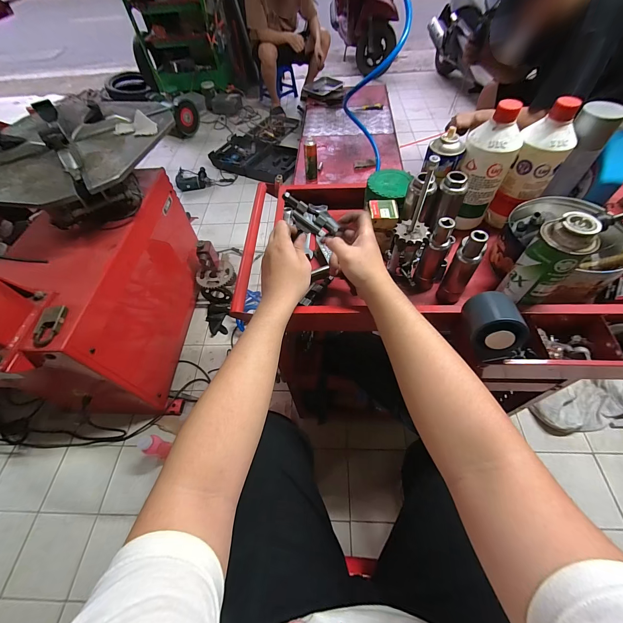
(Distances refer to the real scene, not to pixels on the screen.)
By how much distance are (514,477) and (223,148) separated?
261.0 cm

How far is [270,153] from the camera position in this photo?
7.322 ft

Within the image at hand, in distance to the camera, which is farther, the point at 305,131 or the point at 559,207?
the point at 305,131

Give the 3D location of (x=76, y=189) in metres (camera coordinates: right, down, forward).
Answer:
(-0.655, -0.341, 0.807)

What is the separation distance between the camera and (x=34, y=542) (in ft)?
3.057

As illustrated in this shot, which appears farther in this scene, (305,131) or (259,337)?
(305,131)

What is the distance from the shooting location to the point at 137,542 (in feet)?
0.807

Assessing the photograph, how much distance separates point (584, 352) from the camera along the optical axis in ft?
1.419

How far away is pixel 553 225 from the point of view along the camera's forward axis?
386 mm

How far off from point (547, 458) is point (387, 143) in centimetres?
185.2

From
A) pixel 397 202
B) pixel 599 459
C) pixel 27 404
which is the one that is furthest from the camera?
pixel 27 404

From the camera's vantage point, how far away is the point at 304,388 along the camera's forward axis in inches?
29.71

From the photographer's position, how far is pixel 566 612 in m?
0.181

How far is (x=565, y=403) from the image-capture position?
3.292 ft

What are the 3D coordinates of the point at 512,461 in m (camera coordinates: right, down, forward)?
(0.184, 0.138, 0.266)

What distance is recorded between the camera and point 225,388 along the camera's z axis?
34.7cm

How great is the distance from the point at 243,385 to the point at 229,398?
0.021m

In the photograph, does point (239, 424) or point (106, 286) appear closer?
point (239, 424)

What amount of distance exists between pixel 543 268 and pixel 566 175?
12.42 inches

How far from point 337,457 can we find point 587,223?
3.094 feet

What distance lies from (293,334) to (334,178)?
48.10 inches

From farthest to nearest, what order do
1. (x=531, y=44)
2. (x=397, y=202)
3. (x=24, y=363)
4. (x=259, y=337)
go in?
(x=531, y=44) > (x=24, y=363) > (x=397, y=202) > (x=259, y=337)

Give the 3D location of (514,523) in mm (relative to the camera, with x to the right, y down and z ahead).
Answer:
(163, 170, 233)
